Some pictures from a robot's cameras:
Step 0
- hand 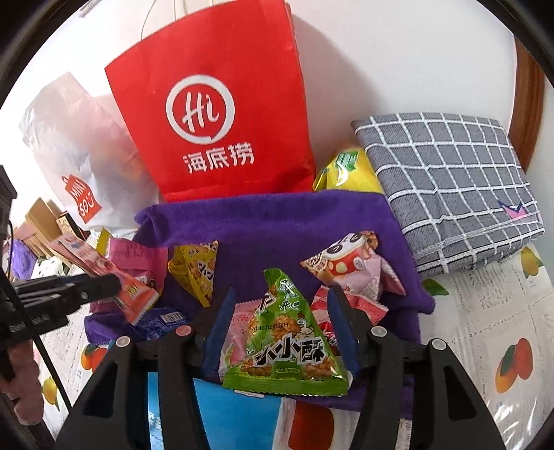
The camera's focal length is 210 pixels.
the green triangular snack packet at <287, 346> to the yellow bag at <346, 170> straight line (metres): 0.216
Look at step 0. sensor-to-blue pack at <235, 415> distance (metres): 0.086
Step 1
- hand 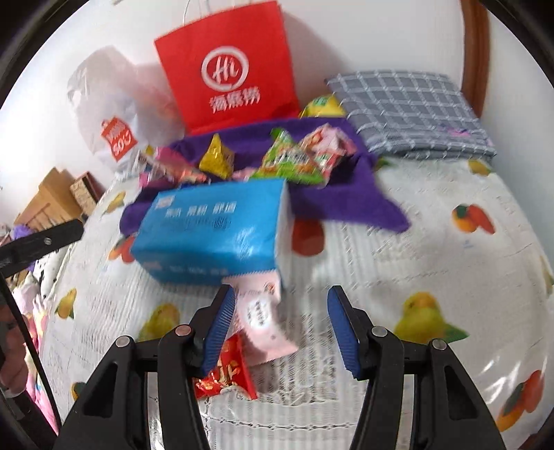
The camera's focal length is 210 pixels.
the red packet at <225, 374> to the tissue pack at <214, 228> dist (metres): 0.113
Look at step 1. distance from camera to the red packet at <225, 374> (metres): 0.125
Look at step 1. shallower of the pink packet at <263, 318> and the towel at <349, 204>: pink packet
